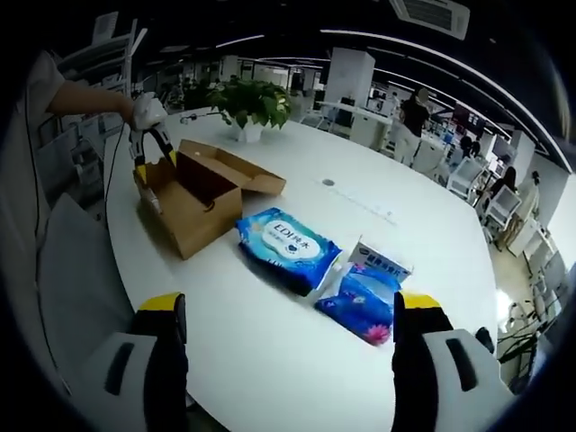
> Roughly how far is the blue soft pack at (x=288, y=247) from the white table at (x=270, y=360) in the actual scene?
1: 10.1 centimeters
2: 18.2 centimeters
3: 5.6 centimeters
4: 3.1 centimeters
2: 18.2 centimeters
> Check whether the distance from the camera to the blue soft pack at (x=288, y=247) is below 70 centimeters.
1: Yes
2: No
1: Yes
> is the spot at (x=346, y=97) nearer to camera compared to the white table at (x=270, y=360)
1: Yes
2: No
2: No
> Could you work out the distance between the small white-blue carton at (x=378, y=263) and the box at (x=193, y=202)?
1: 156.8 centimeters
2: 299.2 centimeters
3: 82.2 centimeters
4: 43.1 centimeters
4: 43.1 centimeters
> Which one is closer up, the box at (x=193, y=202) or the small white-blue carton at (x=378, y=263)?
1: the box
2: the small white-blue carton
2: the small white-blue carton
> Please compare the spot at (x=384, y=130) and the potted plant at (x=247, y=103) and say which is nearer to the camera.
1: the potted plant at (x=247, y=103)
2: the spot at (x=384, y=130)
1: the potted plant at (x=247, y=103)
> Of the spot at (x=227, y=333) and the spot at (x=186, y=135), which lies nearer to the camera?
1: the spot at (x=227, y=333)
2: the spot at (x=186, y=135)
1: the spot at (x=227, y=333)
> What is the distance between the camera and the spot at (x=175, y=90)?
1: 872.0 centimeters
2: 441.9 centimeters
2: 441.9 centimeters
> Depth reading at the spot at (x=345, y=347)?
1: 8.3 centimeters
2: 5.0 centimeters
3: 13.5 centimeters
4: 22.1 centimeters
4: 22.1 centimeters
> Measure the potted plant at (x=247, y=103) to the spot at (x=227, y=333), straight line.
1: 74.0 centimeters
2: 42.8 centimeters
1: 74.0 centimeters
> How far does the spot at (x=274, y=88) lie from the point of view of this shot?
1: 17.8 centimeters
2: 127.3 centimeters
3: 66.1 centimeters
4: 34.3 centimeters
3: 66.1 centimeters
